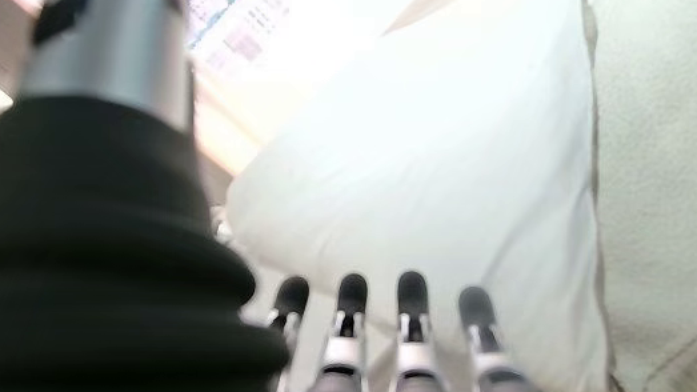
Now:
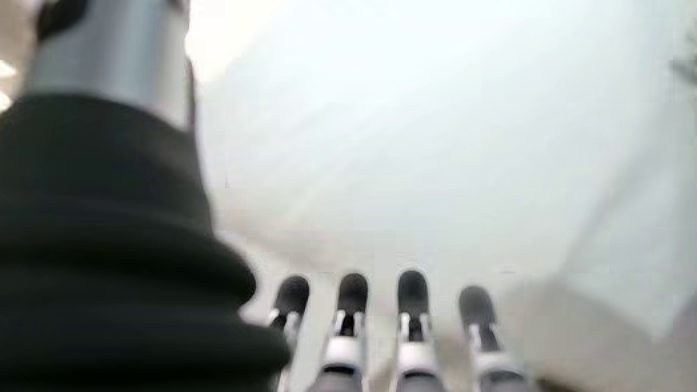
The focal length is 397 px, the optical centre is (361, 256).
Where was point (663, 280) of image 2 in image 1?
[555, 291]
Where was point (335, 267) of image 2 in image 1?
hidden
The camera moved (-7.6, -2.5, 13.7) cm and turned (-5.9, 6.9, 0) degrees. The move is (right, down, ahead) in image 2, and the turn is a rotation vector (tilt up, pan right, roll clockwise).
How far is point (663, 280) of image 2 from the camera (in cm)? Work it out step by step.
Same point in image 1: (555, 291)
Lens distortion: small
Corrected for the turn = (555, 291) rotated by (5.9, -6.9, 0) degrees = (498, 249)
Disparity in x = 498 - 663 = -165 px
Pixels from centre = 498 - 361 = 137 px
Depth = (focal length · move right - pixels from centre · move ahead) / disparity = (397 · (-7.6) - 137 · 13.7) / (-165) = (-3017.2 - 1876.9) / (-165) = -4894.1 / (-165) = 29.7 cm
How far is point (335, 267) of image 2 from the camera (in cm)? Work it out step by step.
Same point in image 1: hidden, so can't triangulate
Depth by eye ≈ 43.1 cm
